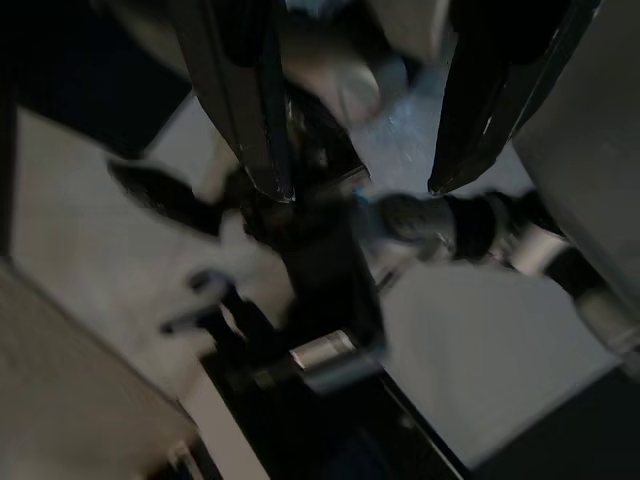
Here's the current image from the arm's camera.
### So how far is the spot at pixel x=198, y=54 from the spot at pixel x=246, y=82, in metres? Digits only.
0.009

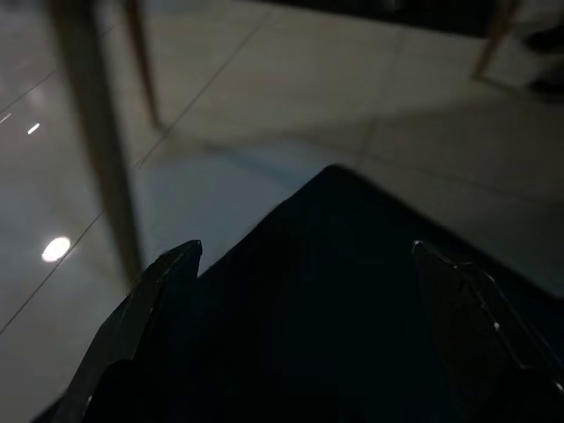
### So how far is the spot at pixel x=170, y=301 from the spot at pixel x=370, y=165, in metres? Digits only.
1.018

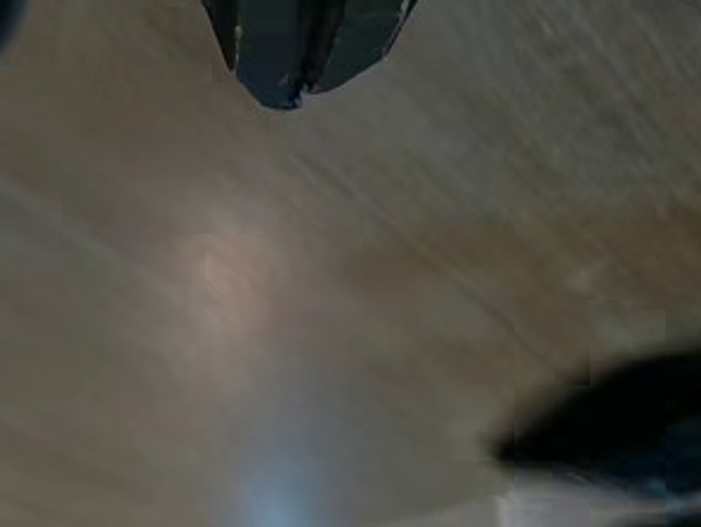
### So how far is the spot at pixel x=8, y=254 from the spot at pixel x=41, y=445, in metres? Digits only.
0.211

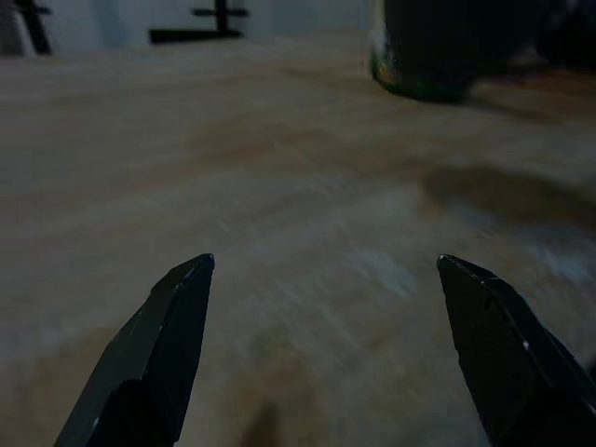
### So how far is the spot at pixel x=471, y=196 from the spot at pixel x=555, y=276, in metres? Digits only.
0.077

